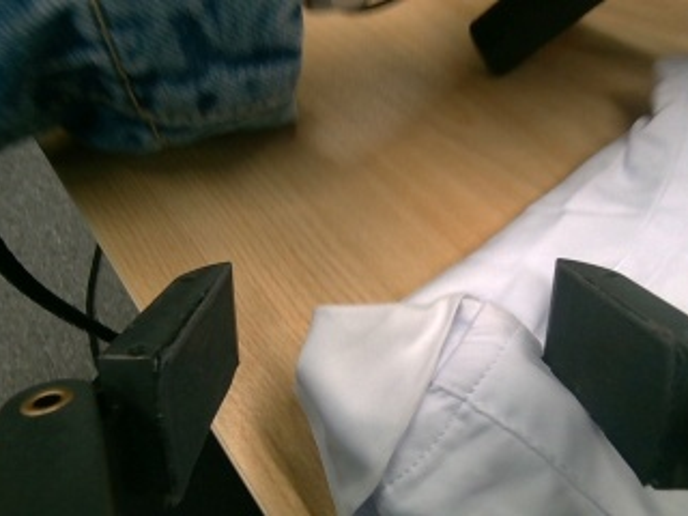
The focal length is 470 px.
**Question:** Find the depth of the denim sleeve at pixel (110, 65). No need to be exact. Reply in plain English.
**Answer:** The distance from the camera to the denim sleeve at pixel (110, 65) comes out to 5 inches.

**Question:** What's the camera depth reading for the point at (405, 44)? No need to be exact. Reply in plain English.
**Answer:** The depth of the point at (405, 44) is 8 inches.

**Question:** Distance of the point at (435, 439) from the lens? No need to be exact. Reply in plain English.
**Answer:** The picture puts the point at (435, 439) at a depth of 4 inches.

**Question:** How far is the point at (99, 181) from where the picture was taken? No need to be exact. Reply in plain English.
**Answer:** Judging by eye, the point at (99, 181) is 6 inches from the camera.

**Question:** What's the distance to the point at (555, 222) from the camera position? No need to be exact. Reply in plain English.
**Answer:** The distance between the lens and the point at (555, 222) is 5 inches.

